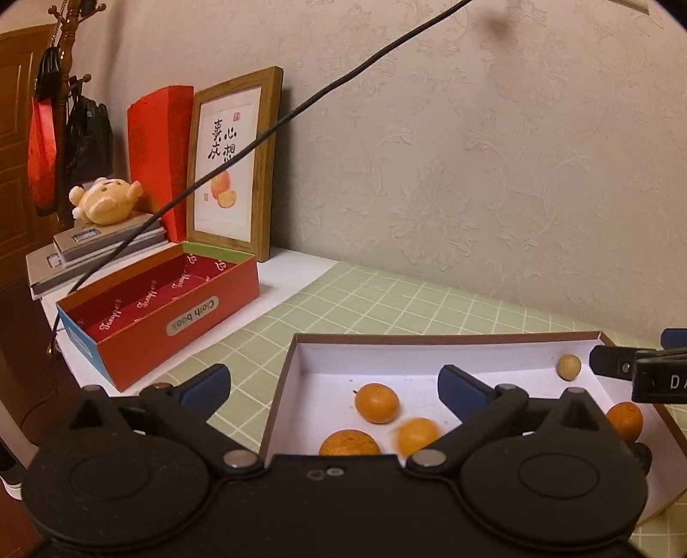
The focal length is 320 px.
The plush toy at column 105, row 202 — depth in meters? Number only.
0.567
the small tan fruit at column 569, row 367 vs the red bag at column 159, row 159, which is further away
red bag
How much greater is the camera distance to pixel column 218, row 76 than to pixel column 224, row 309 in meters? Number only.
0.176
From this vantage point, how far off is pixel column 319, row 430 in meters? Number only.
0.233
